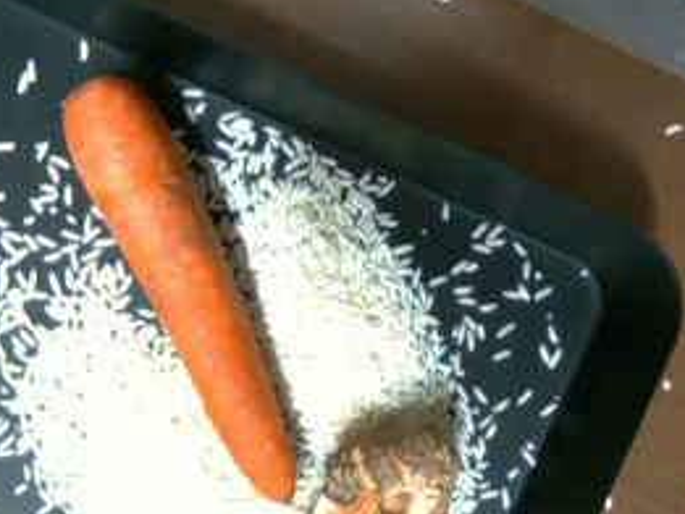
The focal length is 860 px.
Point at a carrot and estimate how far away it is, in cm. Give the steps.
Pixel: (122, 142)
Endpoints: (88, 82), (293, 490)
Size in pixels = sqrt((293 - 88)^2 + (490 - 82)^2) = 457 px
Physical size: about 13.3 cm
Distance from the camera = focal length * physical size / size in pixels = 860 * 13.3 / 457 = 25.0 cm
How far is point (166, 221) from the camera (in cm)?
24.2
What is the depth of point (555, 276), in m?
0.279
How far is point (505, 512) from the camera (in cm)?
27.8
